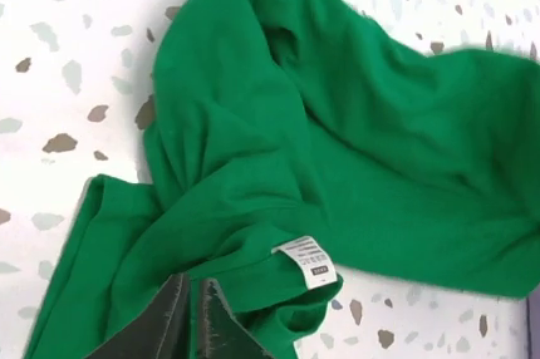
**To be placed on the white care label, does the green cloth at pixel [303, 124] have to go down or up in the frame?**
down

**Is the green cloth at pixel [303, 124] hovering to the left of the claw?**
no

**which way do i move the gripper sideways to get away from the white care label?**
left

